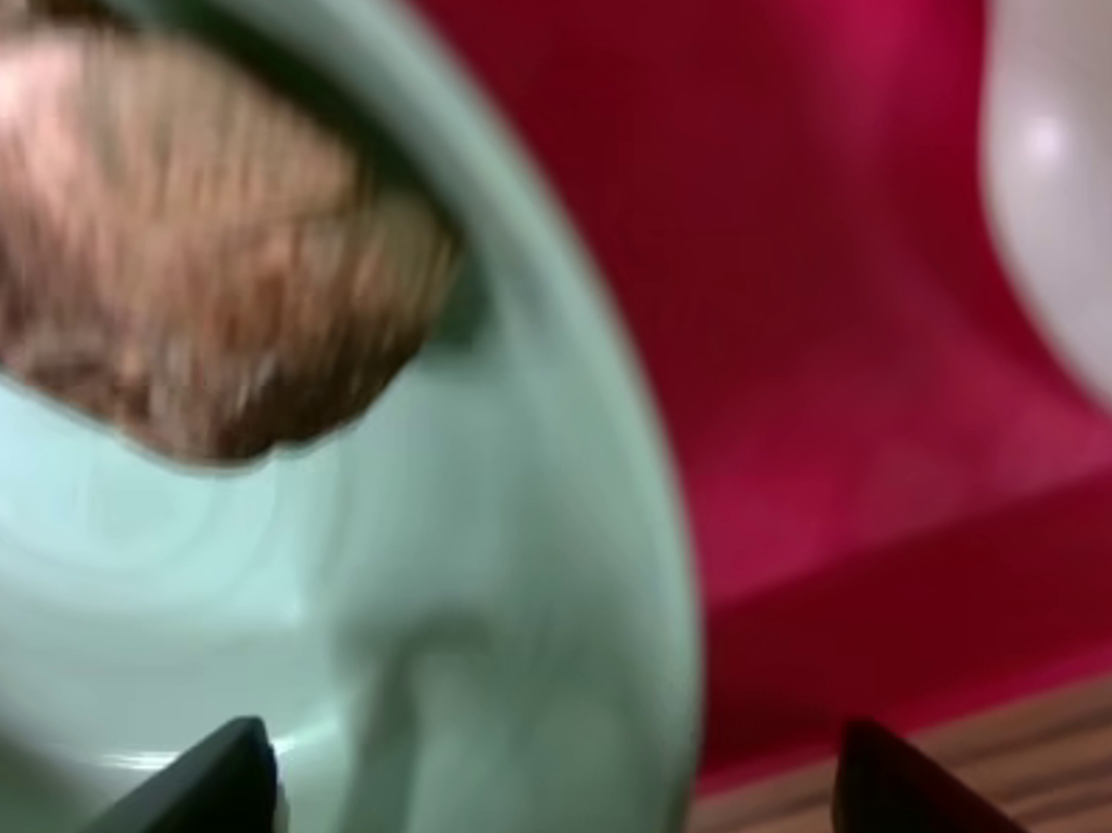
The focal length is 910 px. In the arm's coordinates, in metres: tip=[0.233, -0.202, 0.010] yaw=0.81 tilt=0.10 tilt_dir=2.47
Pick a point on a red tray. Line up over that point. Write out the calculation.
Red tray: pixel (973, 543)
Spot straight below the gripper: (556, 675)
Offset right in the picture ≈ 0.047 m
Offset up in the picture ≈ 0.019 m
Picture right, in the arm's axes = (cos(yaw), sin(yaw)) = (cos(0.81), sin(0.81)) = (0.689, 0.724)
Picture up, in the arm's axes = (-sin(yaw), cos(yaw)) = (-0.724, 0.689)
Move = offset right * picture right + offset up * picture up = 0.047 * (0.689, 0.724) + 0.019 * (-0.724, 0.689) = (0.019, 0.047) m
Target = tip + move = (0.233, -0.202) + (0.019, 0.047) = (0.252, -0.155) m
Distance to move = sqrt(0.019^2 + 0.047^2) = 0.051 m
Lined up already (within 0.02 m)? 0.051 >= 0.02, so no
